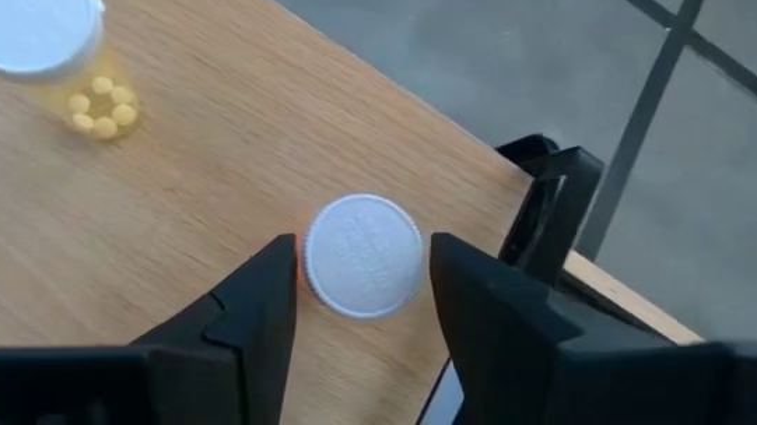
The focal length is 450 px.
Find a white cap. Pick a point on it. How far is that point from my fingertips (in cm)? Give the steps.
Where the fingertips would meet: pixel (371, 252), depth ≈ 10.9 cm
White cap: pixel (364, 236), depth ≈ 9.7 cm
Ahead = object depth - fingertip depth = 9.7 - 10.9 = -1.2 cm
Right of the fingertips ≈ -0.3 cm
Down from the fingertips ≈ -0.5 cm
Distance = √(ahead² + right² + down²) = √((-1.2)² + (-0.3)² + (-0.5)²) = 1.3 cm
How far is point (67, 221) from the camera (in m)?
0.142
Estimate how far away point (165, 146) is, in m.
0.153
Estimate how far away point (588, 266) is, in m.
0.338
